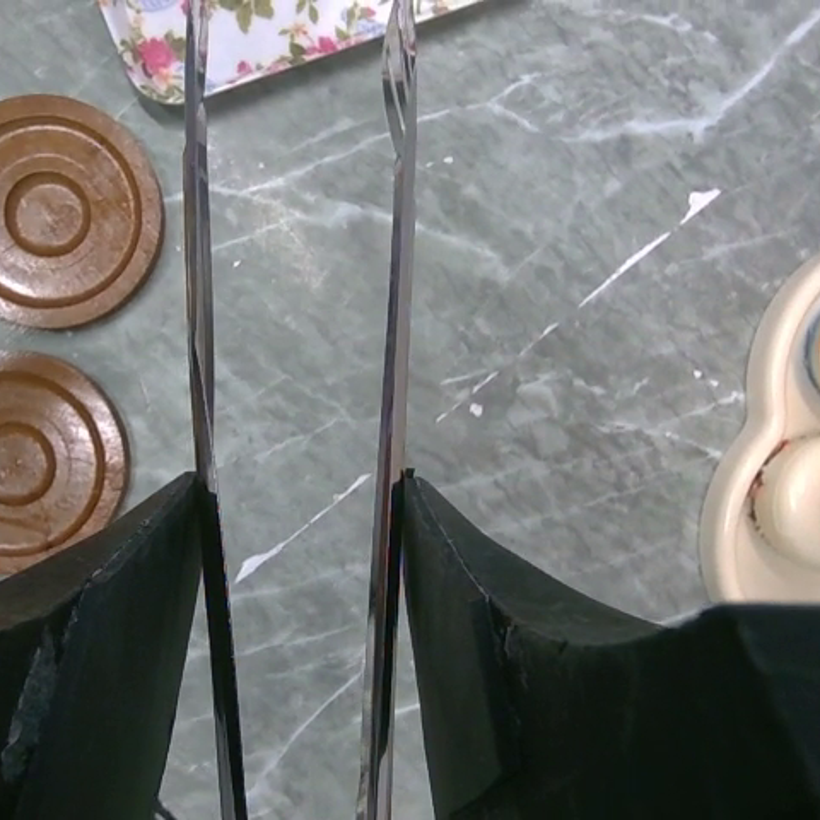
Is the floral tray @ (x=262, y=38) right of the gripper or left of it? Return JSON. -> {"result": "left"}
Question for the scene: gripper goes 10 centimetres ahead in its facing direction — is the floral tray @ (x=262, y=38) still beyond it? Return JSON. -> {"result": true}
